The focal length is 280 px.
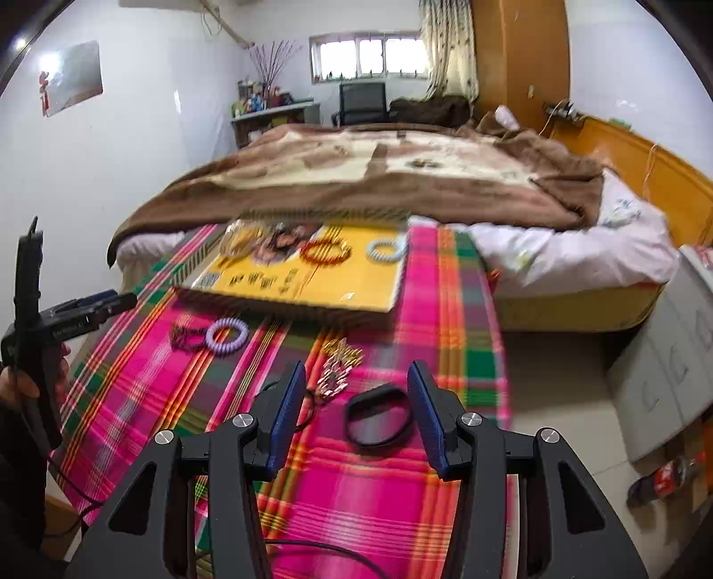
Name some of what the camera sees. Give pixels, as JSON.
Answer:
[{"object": "black band", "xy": [379, 421]}, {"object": "gold chain", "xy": [338, 368]}]

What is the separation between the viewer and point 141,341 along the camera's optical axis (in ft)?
1.00

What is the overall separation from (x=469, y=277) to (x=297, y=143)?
3.532 feet

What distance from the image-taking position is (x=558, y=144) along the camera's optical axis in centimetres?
106.6

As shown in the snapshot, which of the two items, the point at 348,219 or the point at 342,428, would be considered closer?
the point at 342,428

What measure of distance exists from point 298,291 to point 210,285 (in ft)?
0.49

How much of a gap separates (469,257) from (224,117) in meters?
2.49

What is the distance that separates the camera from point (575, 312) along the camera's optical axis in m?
0.55

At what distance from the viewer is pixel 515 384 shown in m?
0.76

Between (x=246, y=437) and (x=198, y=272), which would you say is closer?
(x=246, y=437)

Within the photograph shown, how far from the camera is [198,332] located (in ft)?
1.02

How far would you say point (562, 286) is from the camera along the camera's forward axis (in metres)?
0.51

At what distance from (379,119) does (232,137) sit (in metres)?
1.36

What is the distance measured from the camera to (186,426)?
21.8 cm

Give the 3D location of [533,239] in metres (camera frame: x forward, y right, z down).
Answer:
(0.526, 0.414, -0.137)

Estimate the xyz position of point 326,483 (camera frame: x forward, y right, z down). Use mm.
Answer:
(185, -23, 149)

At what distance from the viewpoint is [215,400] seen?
0.798 ft
